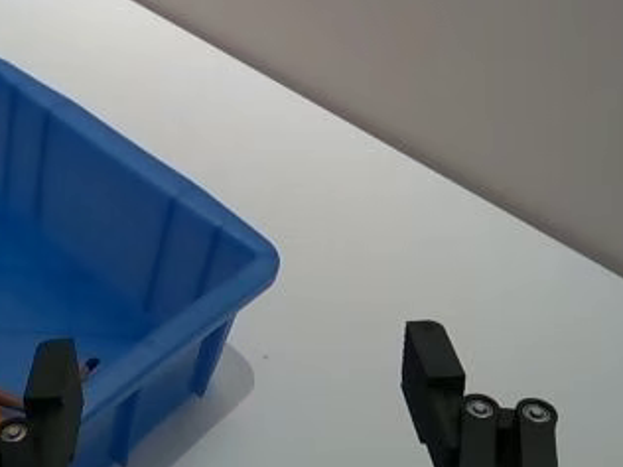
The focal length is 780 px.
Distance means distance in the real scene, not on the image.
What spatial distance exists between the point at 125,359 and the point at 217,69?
343 millimetres

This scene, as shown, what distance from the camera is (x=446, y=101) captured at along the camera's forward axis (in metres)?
0.505

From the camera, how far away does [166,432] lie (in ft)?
1.007

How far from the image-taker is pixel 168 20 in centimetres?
58.5

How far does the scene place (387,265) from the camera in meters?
0.430

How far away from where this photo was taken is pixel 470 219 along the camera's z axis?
1.607 feet

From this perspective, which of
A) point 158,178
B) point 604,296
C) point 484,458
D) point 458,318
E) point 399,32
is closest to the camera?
point 484,458

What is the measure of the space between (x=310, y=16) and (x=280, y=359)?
0.877 feet

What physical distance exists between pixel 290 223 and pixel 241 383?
0.118m

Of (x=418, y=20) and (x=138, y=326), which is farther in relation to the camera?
(x=418, y=20)

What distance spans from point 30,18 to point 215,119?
0.526 feet

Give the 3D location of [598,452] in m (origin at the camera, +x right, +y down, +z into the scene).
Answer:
(0.126, 0.096, 0.374)

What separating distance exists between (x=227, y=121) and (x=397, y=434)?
0.766 feet

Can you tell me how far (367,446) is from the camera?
0.334 metres

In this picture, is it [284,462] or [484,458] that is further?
[284,462]

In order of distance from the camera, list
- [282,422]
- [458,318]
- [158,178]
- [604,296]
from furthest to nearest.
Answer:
[604,296]
[458,318]
[282,422]
[158,178]

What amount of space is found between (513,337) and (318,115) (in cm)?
20.3

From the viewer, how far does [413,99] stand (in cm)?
51.6

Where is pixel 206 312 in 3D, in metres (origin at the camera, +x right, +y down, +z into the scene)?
(-0.036, 0.026, 0.261)

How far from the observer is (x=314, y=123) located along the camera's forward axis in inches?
20.61

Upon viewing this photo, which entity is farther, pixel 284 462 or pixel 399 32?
pixel 399 32

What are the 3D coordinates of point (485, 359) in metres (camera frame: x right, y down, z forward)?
(0.083, 0.060, 0.397)

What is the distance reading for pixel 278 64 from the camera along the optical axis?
0.555 metres
